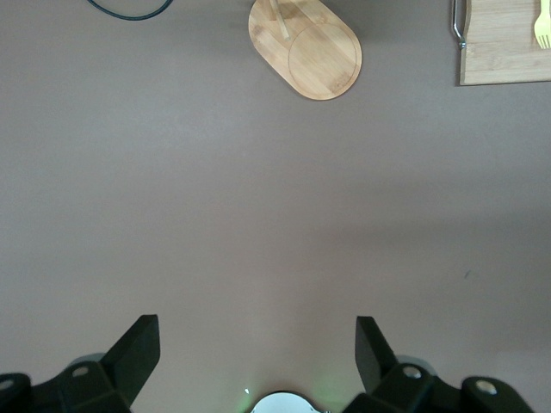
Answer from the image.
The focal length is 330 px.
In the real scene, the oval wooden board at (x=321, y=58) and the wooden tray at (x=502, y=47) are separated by 30.6 centimeters, point to point.
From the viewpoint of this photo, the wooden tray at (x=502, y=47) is 56.2 centimeters away.
